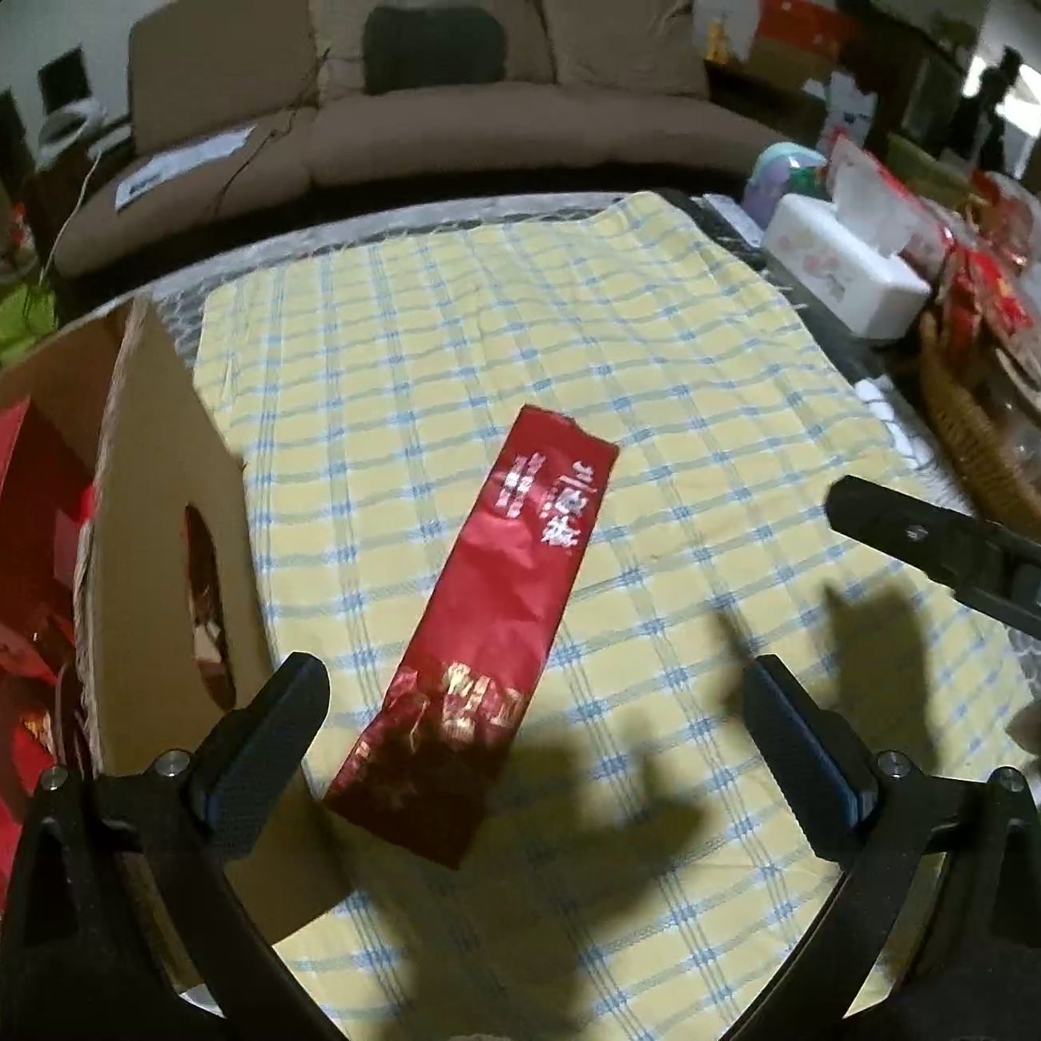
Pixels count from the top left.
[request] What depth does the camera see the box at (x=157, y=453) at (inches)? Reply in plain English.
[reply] It's roughly 5.7 inches from the lens.
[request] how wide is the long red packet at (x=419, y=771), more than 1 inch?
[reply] yep
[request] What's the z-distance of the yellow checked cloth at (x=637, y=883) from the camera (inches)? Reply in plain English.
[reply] That's 6.9 inches.
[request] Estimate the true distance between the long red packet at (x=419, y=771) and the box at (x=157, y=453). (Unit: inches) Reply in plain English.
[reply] That's roughly 6.7 inches.
